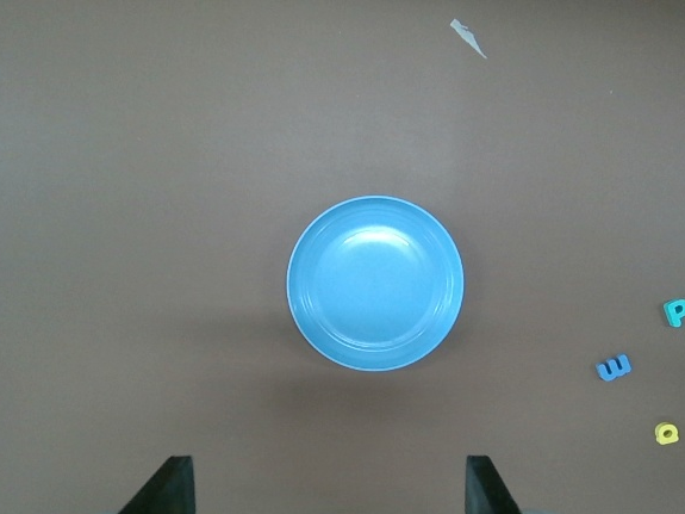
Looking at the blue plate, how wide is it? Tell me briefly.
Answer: Something like 19.5 cm.
